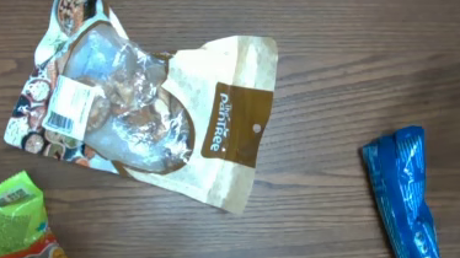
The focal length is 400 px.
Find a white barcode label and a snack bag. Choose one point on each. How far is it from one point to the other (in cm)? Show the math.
White barcode label: at (67, 112), depth ≈ 34.2 cm
Snack bag: at (149, 117), depth ≈ 35.5 cm
Difference in the image plane ≈ 6.9 cm
Depth difference = 35.5 - 34.2 = 1.3 cm
Total distance = sqrt(difference in the image plane^2 + depth difference^2) = sqrt(6.9^2 + 1.3^2) = 7.0 cm
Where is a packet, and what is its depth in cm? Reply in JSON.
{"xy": [392, 152], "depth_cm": 38.4}
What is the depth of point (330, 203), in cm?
40.7
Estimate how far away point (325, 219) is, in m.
0.405
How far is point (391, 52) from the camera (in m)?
0.425
